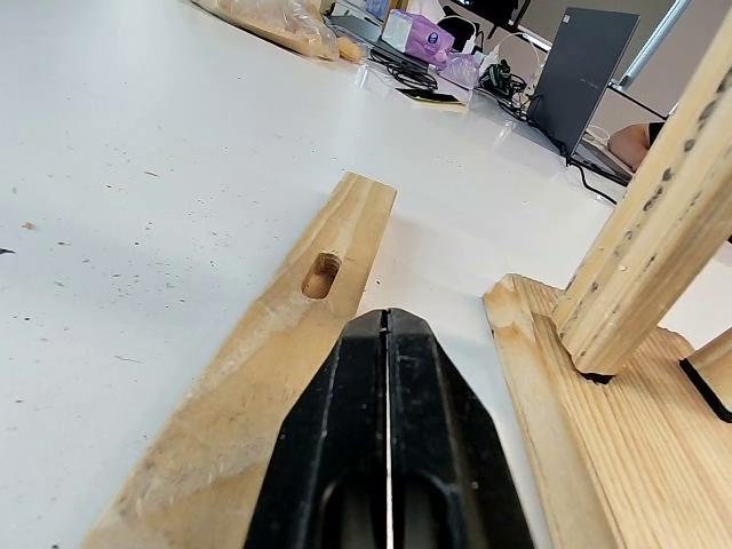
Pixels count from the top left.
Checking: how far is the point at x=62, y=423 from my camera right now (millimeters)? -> Approximately 92 millimeters
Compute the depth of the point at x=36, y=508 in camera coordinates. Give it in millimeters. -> Approximately 79 millimeters
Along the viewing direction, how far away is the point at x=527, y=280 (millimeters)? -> Approximately 200 millimeters
